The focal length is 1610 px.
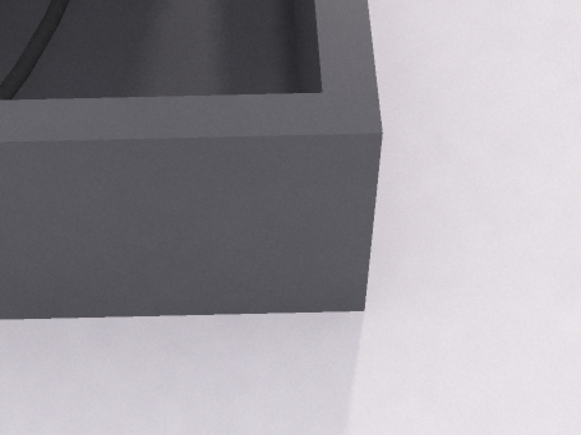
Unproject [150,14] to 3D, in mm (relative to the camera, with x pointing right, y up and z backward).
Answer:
(-45, 65, -516)

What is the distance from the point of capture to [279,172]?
400 mm

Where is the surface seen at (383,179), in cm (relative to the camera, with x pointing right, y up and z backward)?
(2.8, 1.1, -47.9)

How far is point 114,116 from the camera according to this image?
39.2cm

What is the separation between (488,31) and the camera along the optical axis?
0.518 meters

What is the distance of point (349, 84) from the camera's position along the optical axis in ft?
1.312

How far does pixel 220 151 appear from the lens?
39.3 cm

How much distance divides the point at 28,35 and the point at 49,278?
0.362 ft

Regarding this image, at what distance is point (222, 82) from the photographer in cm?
49.8

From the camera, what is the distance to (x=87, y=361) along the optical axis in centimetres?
43.6

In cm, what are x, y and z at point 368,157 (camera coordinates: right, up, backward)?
(1.9, 1.5, -39.7)

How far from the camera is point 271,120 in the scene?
392mm

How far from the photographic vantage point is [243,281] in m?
0.435
